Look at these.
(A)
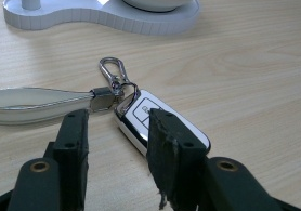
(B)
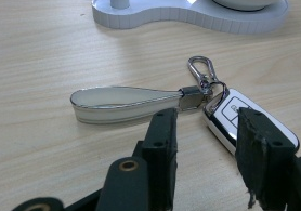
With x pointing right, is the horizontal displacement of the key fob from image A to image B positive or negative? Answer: positive
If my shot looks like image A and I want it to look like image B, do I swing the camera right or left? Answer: left
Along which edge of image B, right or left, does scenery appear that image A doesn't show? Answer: left
